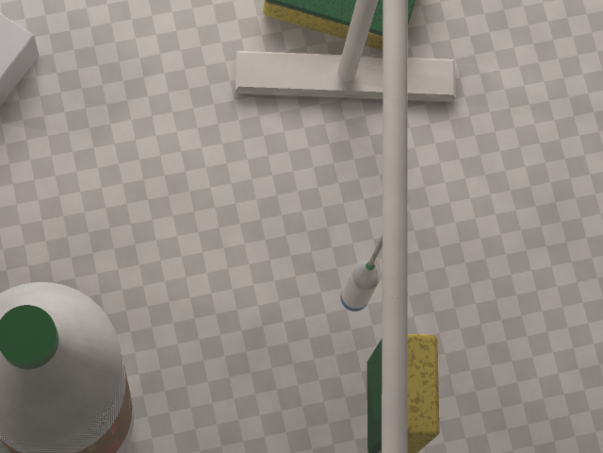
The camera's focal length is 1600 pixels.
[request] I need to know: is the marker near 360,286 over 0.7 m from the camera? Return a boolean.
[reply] true
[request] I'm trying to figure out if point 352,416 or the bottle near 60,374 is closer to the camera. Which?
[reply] the bottle near 60,374
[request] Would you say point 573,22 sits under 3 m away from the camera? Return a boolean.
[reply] true
